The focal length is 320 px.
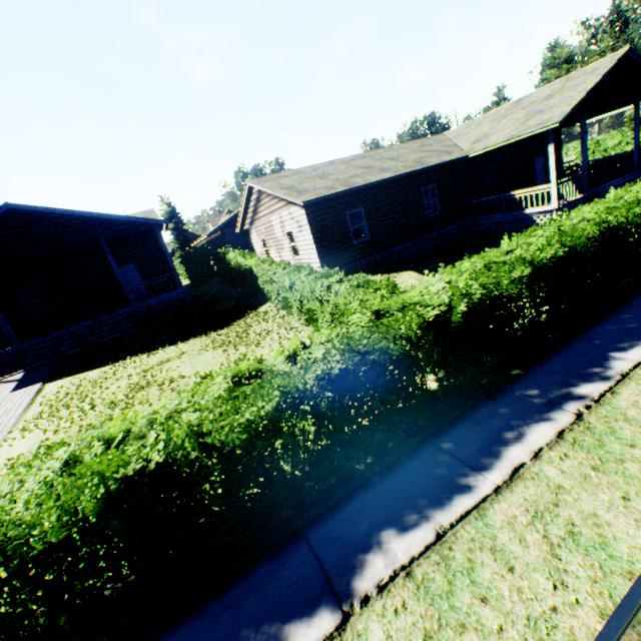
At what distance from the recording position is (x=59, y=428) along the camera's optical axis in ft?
26.7

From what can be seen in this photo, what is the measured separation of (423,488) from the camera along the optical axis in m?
4.16

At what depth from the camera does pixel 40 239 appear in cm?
1433

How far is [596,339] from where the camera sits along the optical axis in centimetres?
608

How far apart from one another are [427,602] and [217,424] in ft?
9.04

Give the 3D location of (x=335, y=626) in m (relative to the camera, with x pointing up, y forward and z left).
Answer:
(-2.91, 3.05, -0.14)

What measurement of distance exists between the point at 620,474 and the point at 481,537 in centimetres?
177

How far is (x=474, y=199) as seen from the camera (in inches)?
758

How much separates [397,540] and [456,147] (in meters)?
20.9

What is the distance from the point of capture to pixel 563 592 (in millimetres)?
2793

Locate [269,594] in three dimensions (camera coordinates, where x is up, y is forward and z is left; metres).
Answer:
(-2.98, 3.49, 0.55)

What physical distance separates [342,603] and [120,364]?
1209 centimetres

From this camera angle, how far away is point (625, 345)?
18.6ft

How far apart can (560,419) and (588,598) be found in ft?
7.79

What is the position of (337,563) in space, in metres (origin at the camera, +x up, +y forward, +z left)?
(-2.72, 3.59, -0.19)

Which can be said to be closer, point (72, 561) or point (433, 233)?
point (72, 561)

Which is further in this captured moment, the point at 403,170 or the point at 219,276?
the point at 219,276

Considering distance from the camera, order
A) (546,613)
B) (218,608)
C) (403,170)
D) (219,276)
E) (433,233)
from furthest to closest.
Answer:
1. (219,276)
2. (433,233)
3. (403,170)
4. (218,608)
5. (546,613)

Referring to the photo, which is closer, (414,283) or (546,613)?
(546,613)

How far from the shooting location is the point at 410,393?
4.95 metres

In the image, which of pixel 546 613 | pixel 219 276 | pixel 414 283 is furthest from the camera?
pixel 219 276

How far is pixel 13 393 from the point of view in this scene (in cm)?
1172

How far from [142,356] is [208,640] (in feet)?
36.5
